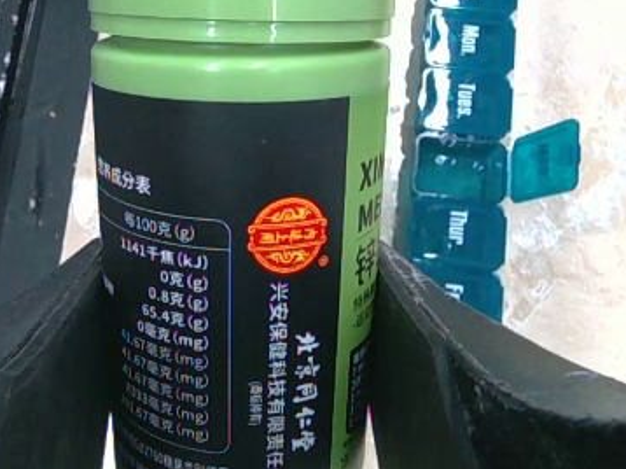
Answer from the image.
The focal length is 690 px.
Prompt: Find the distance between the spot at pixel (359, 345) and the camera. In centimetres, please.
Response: 11.9 cm

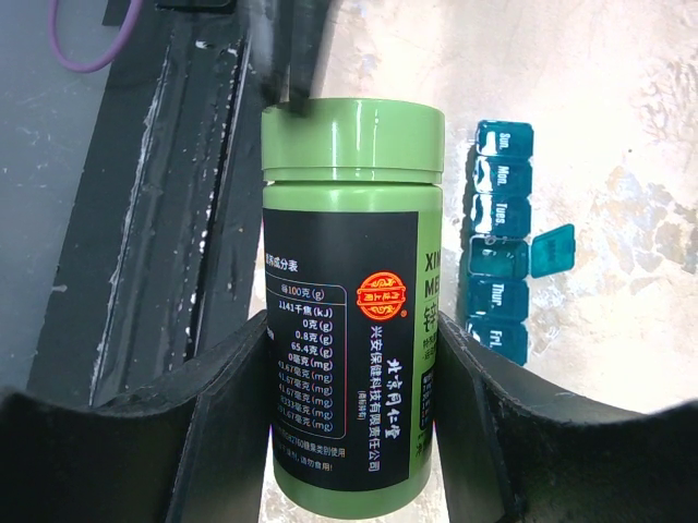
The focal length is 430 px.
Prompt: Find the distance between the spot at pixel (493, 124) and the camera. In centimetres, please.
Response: 30.4 cm

